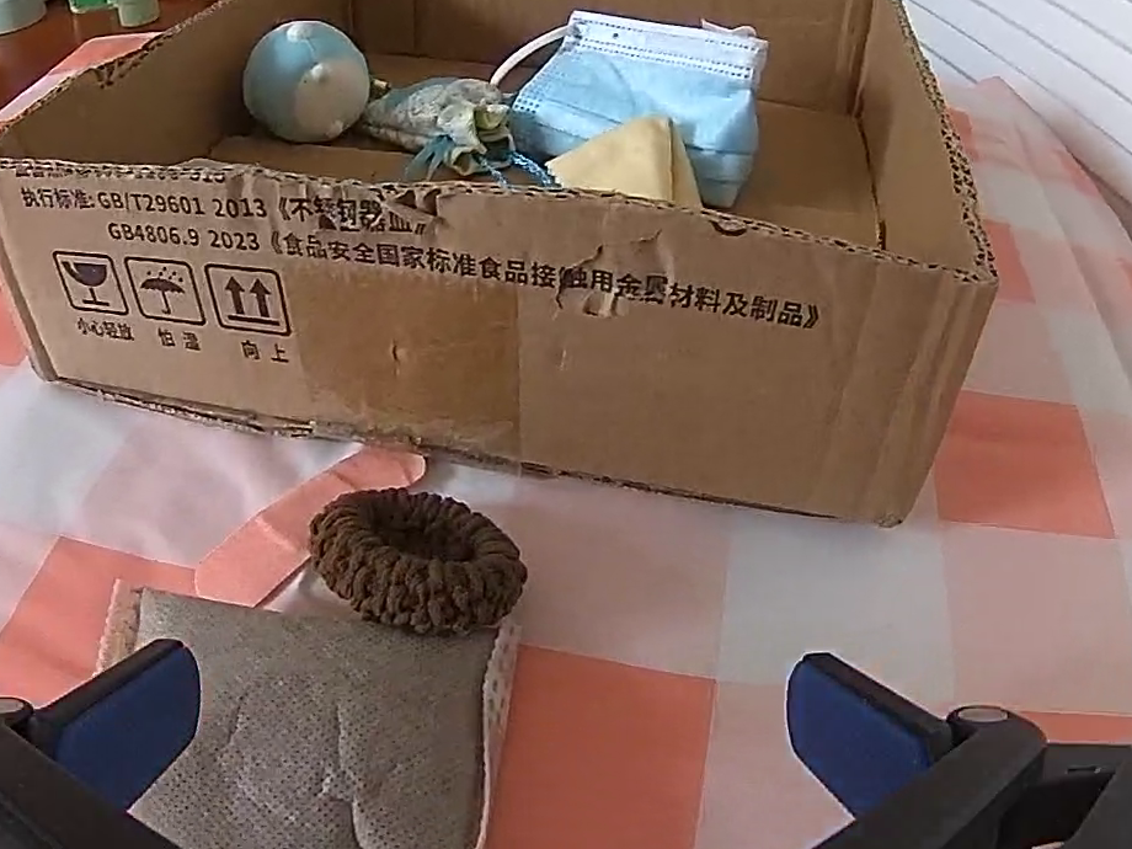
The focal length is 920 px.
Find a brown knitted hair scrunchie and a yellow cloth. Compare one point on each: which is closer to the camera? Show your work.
Brown knitted hair scrunchie: pixel (415, 561), depth ≈ 19.0 cm
Yellow cloth: pixel (640, 155), depth ≈ 26.8 cm
Depths: 19.0 < 26.8
Answer: brown knitted hair scrunchie
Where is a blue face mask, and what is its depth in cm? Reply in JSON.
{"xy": [613, 71], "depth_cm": 30.5}
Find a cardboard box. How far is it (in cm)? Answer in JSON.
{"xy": [777, 350], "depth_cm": 18.5}
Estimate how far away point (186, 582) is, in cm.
21.2
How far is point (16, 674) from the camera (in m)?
0.191
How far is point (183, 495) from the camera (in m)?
0.232
